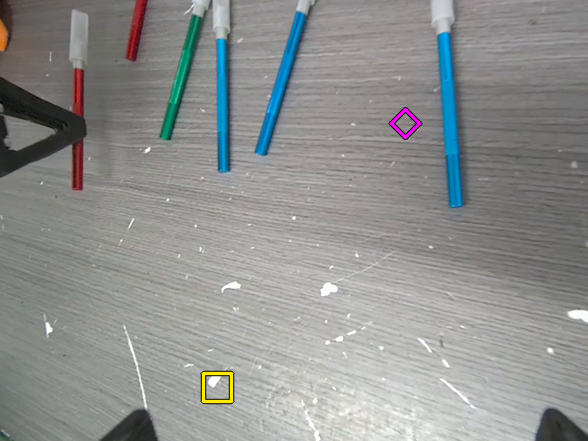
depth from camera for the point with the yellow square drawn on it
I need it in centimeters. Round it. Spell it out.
twenty-nine centimetres

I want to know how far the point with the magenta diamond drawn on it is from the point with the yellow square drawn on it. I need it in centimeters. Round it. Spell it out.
twenty-one centimetres

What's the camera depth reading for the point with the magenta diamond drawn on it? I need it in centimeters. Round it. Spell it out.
twenty-three centimetres

